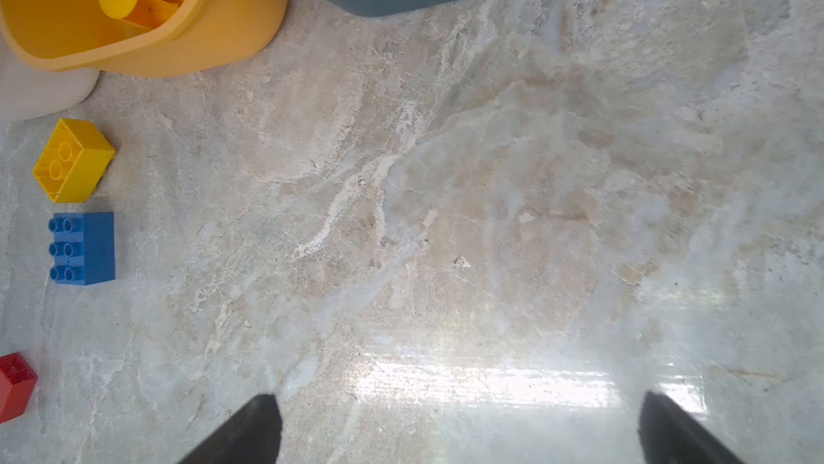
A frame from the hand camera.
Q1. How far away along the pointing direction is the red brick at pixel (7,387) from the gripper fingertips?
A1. Roughly 14.9 cm

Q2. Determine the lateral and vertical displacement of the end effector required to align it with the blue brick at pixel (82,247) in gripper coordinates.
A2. 26.3 cm left, 6.4 cm down

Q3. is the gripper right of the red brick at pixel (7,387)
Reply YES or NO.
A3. YES

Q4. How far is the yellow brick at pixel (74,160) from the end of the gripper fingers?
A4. Roughly 32.9 cm

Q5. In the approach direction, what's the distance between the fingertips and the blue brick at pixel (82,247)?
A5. Roughly 16.8 cm

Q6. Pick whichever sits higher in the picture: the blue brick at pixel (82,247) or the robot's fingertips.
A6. The blue brick at pixel (82,247)

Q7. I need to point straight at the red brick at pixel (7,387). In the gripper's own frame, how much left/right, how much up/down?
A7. 35.6 cm left, 17.5 cm down

